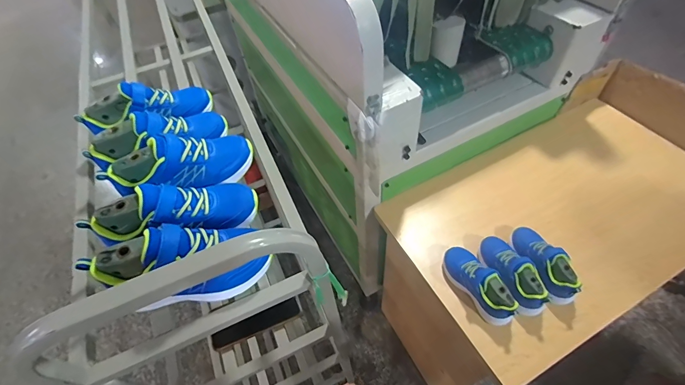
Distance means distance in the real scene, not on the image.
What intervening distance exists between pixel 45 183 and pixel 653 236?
8.233 feet

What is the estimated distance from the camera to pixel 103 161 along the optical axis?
0.474 m

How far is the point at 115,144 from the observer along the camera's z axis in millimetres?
480

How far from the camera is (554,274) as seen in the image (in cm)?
66.1

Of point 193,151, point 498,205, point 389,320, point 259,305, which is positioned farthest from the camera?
point 389,320

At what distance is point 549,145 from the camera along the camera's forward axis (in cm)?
94.2

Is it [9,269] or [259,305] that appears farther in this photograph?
[9,269]

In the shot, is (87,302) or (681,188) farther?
(681,188)

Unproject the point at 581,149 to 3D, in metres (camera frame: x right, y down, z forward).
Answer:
(0.653, -0.118, 0.929)

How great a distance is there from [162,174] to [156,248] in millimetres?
130

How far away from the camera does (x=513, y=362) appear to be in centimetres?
63.0

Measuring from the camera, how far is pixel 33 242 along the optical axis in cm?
162.3

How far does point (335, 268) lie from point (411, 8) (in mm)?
1141

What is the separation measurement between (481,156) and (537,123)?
21.6 centimetres

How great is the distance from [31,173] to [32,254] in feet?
1.804

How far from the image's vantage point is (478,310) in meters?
0.689

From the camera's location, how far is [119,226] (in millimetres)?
398

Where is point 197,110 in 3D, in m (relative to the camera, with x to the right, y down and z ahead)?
(-0.244, -0.138, 0.575)

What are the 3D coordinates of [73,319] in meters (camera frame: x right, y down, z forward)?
(-0.224, 0.106, 0.283)

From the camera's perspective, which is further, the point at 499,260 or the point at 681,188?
the point at 681,188

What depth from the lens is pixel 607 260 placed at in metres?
0.739

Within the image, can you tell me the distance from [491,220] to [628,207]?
340mm

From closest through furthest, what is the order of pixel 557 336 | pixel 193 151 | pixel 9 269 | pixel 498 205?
pixel 193 151, pixel 557 336, pixel 498 205, pixel 9 269
